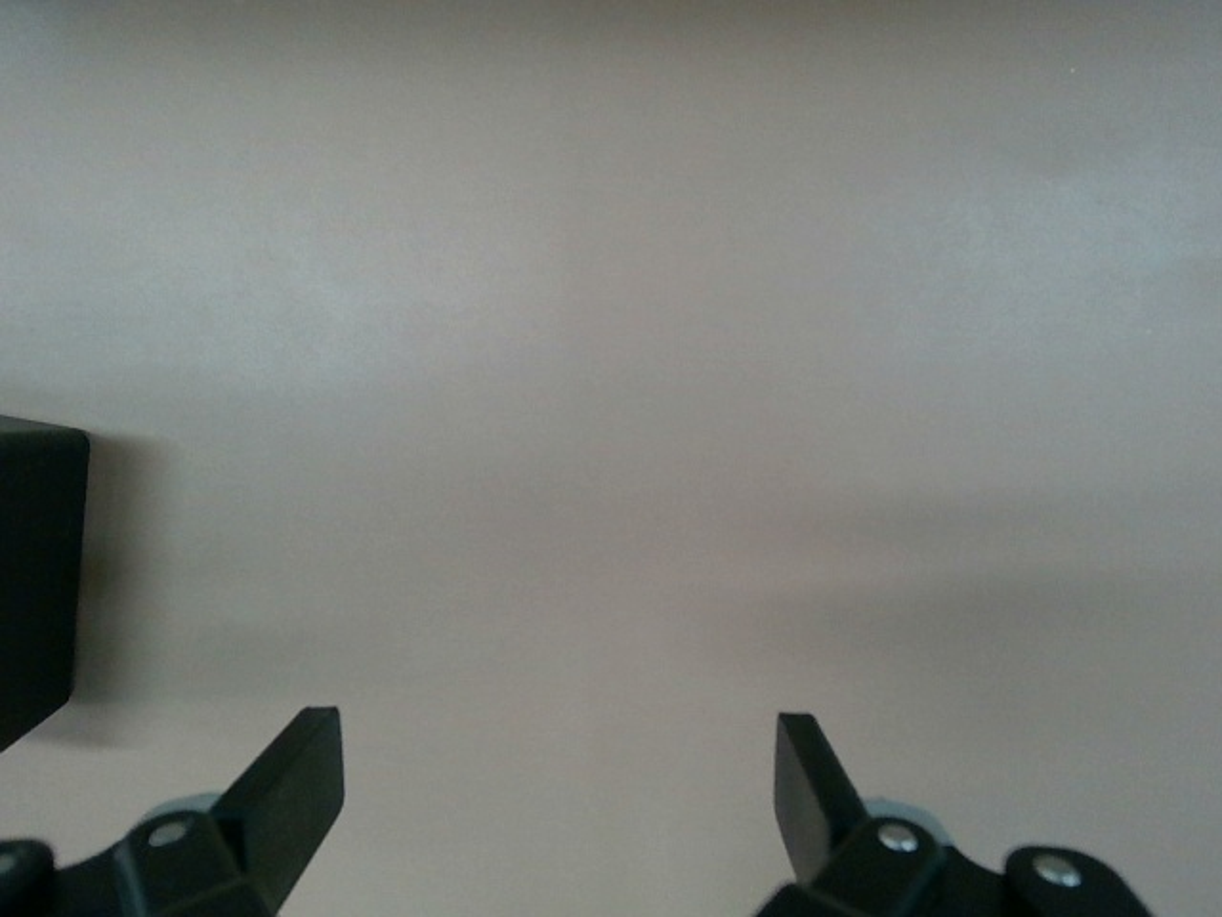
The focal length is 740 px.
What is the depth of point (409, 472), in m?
0.558
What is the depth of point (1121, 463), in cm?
54.4
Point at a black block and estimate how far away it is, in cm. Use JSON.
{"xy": [39, 574], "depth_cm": 52.1}
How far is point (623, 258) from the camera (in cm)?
53.8
